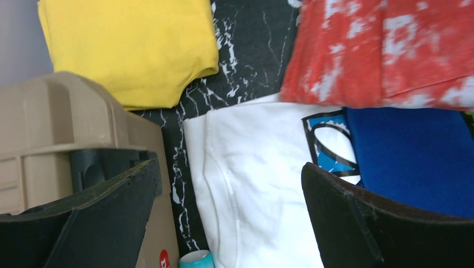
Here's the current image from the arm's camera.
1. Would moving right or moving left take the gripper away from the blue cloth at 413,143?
left
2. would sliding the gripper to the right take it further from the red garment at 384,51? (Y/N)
N
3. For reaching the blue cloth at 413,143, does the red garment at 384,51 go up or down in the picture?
down
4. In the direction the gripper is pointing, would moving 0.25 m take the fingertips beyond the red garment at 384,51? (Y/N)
Y
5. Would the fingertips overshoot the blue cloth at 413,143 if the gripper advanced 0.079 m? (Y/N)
N
